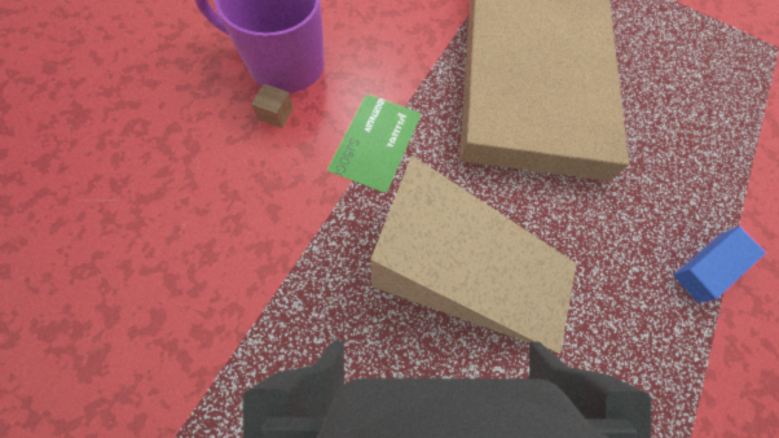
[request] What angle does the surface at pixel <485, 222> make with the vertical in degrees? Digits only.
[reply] 62
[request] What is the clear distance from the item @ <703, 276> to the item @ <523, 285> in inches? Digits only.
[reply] 3.2
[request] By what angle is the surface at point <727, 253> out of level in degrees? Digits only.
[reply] 0
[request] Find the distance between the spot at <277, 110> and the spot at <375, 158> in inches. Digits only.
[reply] 3.5
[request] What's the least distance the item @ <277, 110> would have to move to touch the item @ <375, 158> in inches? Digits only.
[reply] 2.0
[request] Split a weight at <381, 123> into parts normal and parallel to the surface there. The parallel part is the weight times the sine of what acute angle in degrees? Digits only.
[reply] 0
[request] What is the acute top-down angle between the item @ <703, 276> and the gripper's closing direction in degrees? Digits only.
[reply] 35
